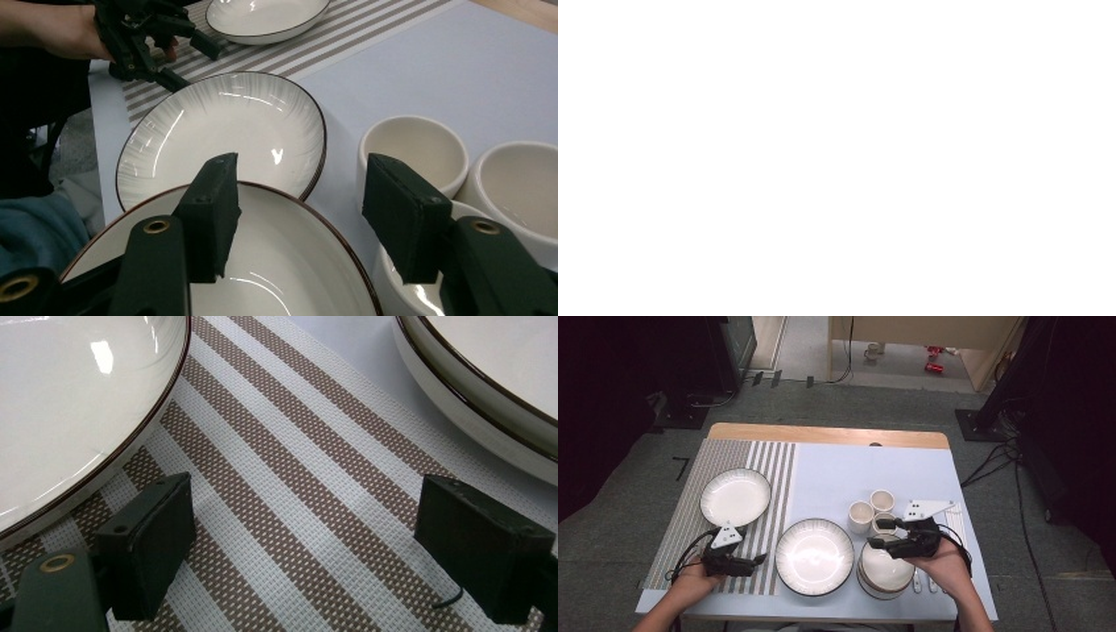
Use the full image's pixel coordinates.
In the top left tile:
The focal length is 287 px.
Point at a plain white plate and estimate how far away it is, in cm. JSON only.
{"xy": [263, 16], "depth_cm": 42.9}
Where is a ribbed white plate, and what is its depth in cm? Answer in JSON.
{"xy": [224, 132], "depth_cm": 28.6}
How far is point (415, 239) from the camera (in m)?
0.070
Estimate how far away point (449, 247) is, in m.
0.067
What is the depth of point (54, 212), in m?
0.306
